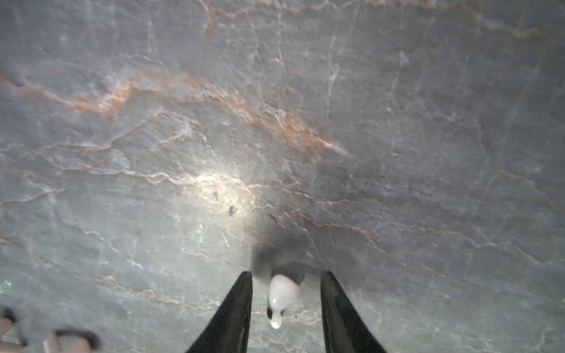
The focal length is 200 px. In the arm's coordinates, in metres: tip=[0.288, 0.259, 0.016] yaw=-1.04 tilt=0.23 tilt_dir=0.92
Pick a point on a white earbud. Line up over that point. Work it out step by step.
White earbud: pixel (283, 288)
Going straight down, the gripper lands at: (285, 284)
Error right in the picture: about 0.000 m
Error up in the picture: about 0.000 m
Picture right, in the arm's axes = (cos(yaw), sin(yaw)) = (cos(-1.04), sin(-1.04)) = (0.506, -0.862)
Picture up, in the arm's axes = (-sin(yaw), cos(yaw)) = (0.862, 0.506)
Move = error right * picture right + error up * picture up = 0.000 * (0.506, -0.862) + 0.000 * (0.862, 0.506) = (0.000, 0.000) m
Goal = tip + move = (0.288, 0.259) + (0.000, 0.000) = (0.288, 0.259) m
Length of the move = sqrt(0.000^2 + 0.000^2) = 0.000 m
Lined up before the move (within 0.02 m)? 0.000 < 0.02, so yes
